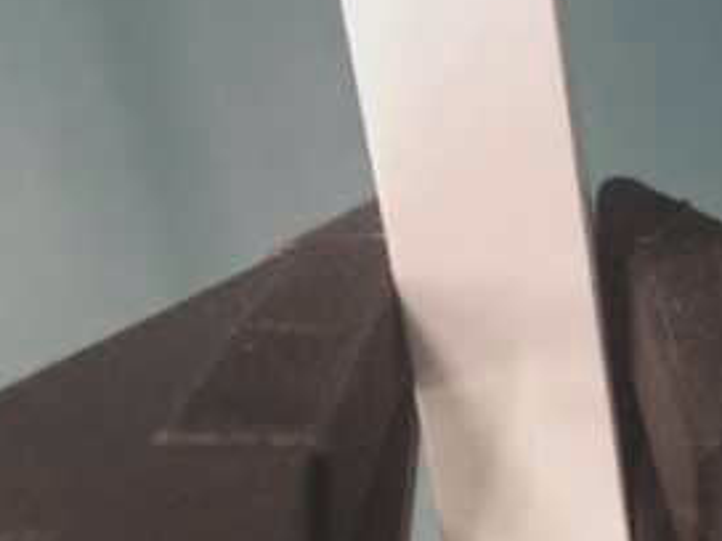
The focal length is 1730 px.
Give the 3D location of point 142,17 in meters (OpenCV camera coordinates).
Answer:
(-0.054, -0.063, 0.432)

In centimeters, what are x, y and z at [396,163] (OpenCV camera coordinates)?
(0.3, -0.8, 12.3)

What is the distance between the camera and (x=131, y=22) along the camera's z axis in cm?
43.3

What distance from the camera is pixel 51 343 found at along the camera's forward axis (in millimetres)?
476

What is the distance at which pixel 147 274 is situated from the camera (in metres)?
0.46

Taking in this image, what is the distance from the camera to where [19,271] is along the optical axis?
0.47m

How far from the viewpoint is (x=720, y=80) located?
1.379 feet

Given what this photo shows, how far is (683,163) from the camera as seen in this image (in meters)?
0.43

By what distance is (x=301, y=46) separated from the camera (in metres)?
0.43

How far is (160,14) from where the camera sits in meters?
0.43

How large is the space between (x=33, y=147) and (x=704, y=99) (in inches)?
6.74

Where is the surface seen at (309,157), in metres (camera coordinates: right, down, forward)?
(-0.013, -0.029, 0.446)

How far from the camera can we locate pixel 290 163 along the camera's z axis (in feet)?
1.47
